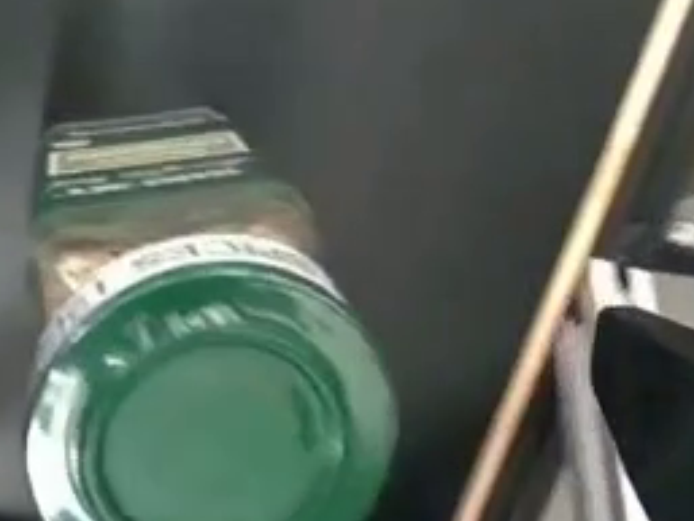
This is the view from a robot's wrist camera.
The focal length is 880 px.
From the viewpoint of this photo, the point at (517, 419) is 26.2cm away.
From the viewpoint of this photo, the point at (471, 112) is 23.0cm away.
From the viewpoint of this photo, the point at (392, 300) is 24.1cm away.
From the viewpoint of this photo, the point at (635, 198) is 24.7cm away.
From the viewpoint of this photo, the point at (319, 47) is 20.9cm away.
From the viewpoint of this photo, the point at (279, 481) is 12.7cm away.
